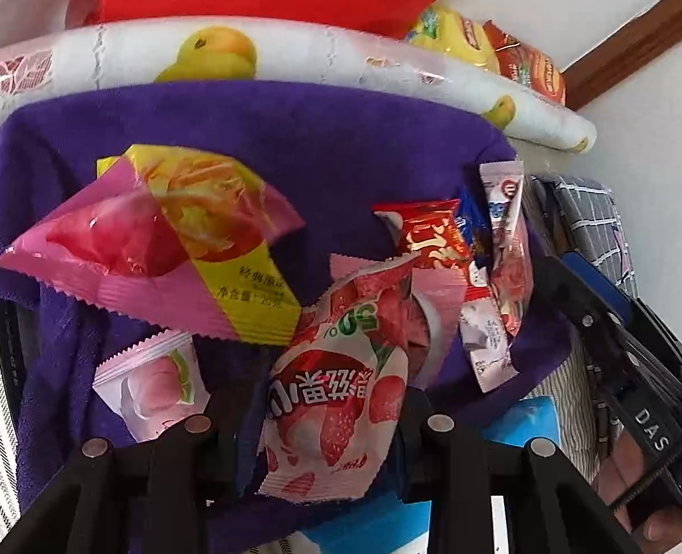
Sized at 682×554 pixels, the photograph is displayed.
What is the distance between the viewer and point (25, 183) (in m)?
0.099

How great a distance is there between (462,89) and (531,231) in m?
0.121

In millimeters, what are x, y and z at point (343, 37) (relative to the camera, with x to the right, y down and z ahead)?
(4, -138, 166)

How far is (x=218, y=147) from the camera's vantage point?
16.7cm

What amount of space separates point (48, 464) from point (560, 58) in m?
0.754

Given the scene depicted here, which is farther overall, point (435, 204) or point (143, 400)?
point (435, 204)

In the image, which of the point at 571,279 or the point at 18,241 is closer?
the point at 18,241

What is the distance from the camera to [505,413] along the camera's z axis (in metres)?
0.168

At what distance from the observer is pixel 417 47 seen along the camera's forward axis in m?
0.199

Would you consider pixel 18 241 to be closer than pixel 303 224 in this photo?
Yes

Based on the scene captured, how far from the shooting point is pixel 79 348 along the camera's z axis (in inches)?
4.29

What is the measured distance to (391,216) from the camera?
20.1 cm

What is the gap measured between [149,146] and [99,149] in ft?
0.192

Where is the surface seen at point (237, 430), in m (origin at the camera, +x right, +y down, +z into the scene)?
(-0.024, 0.037, 0.074)

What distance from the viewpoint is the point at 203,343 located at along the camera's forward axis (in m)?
0.131

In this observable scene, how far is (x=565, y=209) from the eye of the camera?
30.2cm

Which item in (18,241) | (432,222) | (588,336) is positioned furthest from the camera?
(432,222)

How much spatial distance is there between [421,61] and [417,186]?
3.50 inches

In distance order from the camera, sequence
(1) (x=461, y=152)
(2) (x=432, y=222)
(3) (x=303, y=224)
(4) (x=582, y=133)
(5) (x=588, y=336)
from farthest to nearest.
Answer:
(4) (x=582, y=133) > (1) (x=461, y=152) > (2) (x=432, y=222) > (3) (x=303, y=224) > (5) (x=588, y=336)

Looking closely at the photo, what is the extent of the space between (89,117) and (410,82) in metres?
0.192

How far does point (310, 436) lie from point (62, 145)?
165 millimetres

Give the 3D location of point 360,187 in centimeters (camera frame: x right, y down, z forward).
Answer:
(1.2, -5.5, 20.8)

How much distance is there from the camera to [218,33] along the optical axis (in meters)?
0.130
